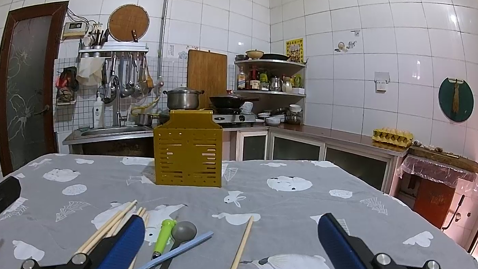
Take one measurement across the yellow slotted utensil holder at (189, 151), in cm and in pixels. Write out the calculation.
True size ≈ 15.1 cm
Edge pixels: (154, 148), (222, 148)
Size in the image = 222 - 154 = 68 px
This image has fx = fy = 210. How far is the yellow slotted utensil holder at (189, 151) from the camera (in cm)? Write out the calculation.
Depth = focal length * true size / size in the image = 210 * 15.1 / 68 = 46.6 cm
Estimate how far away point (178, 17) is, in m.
1.632
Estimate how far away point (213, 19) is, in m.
1.834
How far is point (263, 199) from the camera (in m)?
0.409
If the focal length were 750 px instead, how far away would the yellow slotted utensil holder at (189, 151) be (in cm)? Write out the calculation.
Depth = focal length * true size / size in the image = 750 * 15.1 / 68 = 166.5 cm
